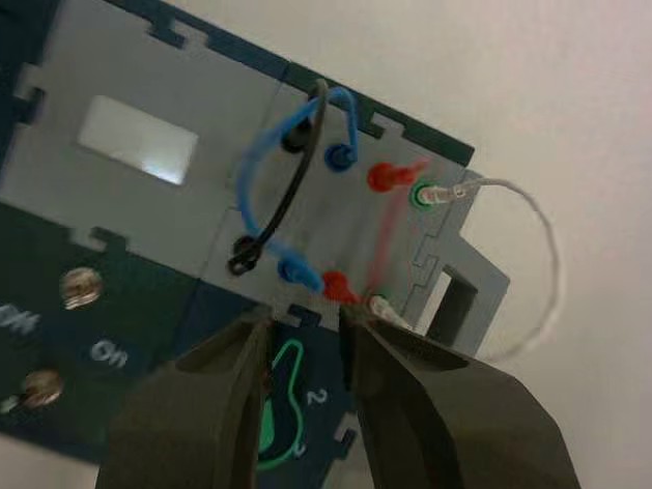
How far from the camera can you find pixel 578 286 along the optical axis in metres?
0.342

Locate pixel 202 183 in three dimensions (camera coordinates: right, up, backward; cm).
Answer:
(-5.6, 2.8, -19.6)

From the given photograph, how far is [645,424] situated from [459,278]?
258mm

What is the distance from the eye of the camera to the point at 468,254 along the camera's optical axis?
0.226m

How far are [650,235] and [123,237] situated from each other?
363 millimetres

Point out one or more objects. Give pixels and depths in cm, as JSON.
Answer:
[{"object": "green knob", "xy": [285, 405], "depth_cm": 19.7}, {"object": "grey panel", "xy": [104, 203], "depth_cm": 18.9}]

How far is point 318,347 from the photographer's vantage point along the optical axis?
21.7 centimetres

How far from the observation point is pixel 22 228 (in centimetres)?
18.3

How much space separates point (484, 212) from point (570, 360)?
0.441 ft

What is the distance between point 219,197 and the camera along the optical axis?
199 millimetres

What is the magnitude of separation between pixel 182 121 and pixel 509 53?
230 mm

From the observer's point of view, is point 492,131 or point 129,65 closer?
point 129,65

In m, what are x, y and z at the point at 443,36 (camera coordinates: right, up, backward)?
(0.076, 0.136, -0.295)

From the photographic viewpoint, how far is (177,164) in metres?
0.193

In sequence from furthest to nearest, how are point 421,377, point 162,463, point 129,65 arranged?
point 129,65
point 421,377
point 162,463

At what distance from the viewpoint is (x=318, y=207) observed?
208 millimetres

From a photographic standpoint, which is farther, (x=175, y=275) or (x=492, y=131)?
(x=492, y=131)

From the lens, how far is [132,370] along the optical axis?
0.202 m
